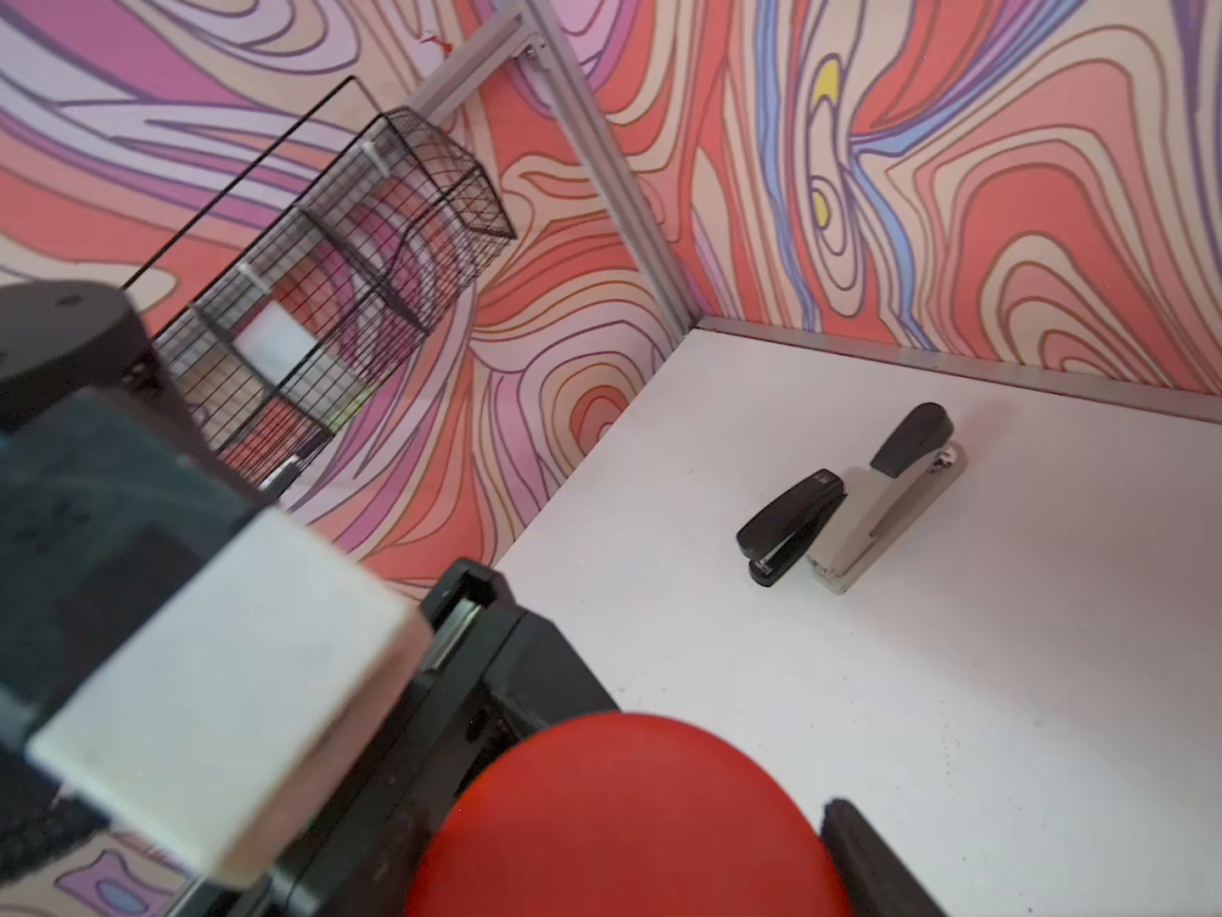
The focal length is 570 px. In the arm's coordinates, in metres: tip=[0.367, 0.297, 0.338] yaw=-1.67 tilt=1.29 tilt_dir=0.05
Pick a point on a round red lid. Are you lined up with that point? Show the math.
Round red lid: pixel (623, 883)
Spot straight below the gripper: (637, 834)
Gap right in the image ≈ 0.006 m (as if seen from straight overhead; perspective puts the point's pixel left of the landing spot)
Gap up in the image ≈ -0.010 m
Image right, in the arm's axes = (cos(yaw), sin(yaw)) = (cos(-1.67), sin(-1.67)) = (-0.099, -0.995)
Image up, in the arm's axes = (-sin(yaw), cos(yaw)) = (0.995, -0.099)
Move = gap right × image right + gap up × image up = 0.006 × (-0.099, -0.995) + (-0.010) × (0.995, -0.099) = (-0.011, -0.005) m
New position = tip + move = (0.367, 0.297) + (-0.011, -0.005) = (0.356, 0.292) m
Length of the move = √((-0.011)² + (-0.005)²) = 0.012 m
Lined up (within 0.02 m)? 0.012 < 0.02, so yes
